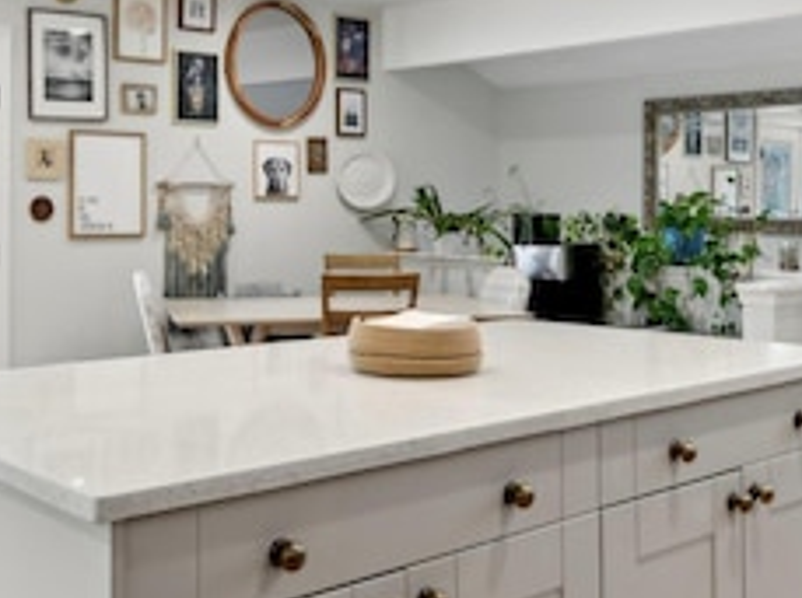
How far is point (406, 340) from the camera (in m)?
2.123
